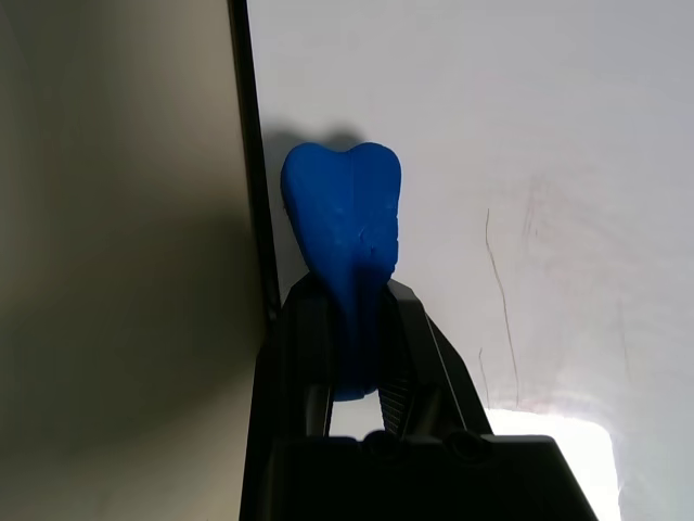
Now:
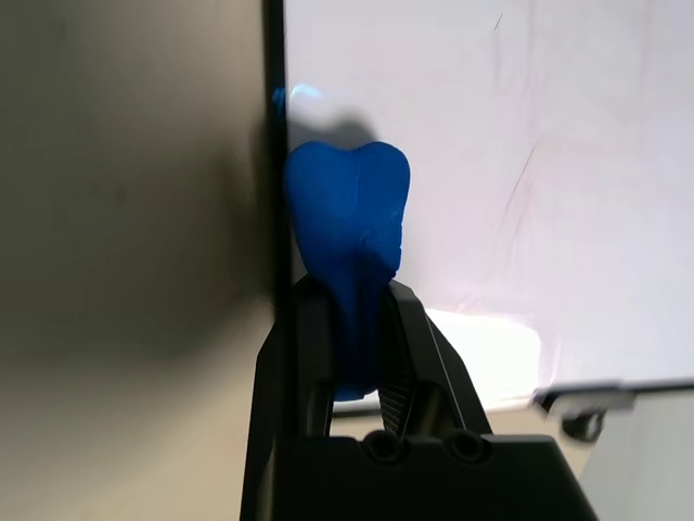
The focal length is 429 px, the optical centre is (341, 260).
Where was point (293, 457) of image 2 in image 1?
on the gripper
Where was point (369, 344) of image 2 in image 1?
moved
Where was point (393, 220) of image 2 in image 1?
moved
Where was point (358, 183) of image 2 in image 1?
moved
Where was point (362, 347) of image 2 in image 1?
moved
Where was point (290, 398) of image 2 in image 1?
on the gripper
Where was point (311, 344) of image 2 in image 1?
on the gripper
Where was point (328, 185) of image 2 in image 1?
moved
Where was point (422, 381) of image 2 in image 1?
on the gripper
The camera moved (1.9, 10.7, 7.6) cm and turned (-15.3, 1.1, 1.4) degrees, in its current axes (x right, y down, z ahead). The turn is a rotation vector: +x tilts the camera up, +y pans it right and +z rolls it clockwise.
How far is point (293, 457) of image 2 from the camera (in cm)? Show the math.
Same point in image 1: it moves with the camera, so can't triangulate
Estimated depth ≈ 6.2 cm
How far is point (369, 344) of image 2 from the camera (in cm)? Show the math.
Same point in image 1: it moved, so can't triangulate
Estimated depth ≈ 11.5 cm
